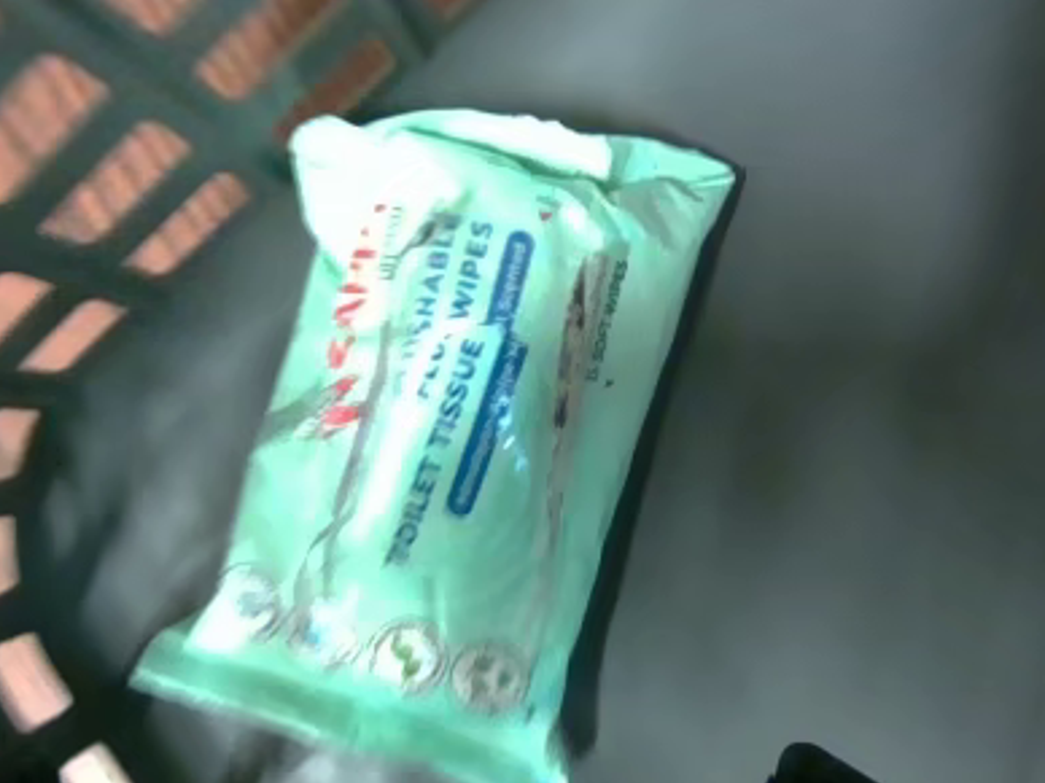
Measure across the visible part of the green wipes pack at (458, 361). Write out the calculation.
Actual span ≈ 12.0 cm
Endpoints: (347, 744), (530, 119)
Apparent span = √((530 - 347)² + (744 - 119)²) = 651 px
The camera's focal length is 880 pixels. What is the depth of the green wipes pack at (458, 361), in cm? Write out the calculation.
Depth = focal length × actual span / apparent span = 880 × 12.0 / 651 = 16.2 cm
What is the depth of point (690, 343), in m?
0.170
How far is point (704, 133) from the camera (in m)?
0.167
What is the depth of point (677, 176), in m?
0.161
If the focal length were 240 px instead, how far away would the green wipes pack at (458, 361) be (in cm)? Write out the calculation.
Depth = focal length × actual span / apparent span = 240 × 12.0 / 651 = 4.4 cm
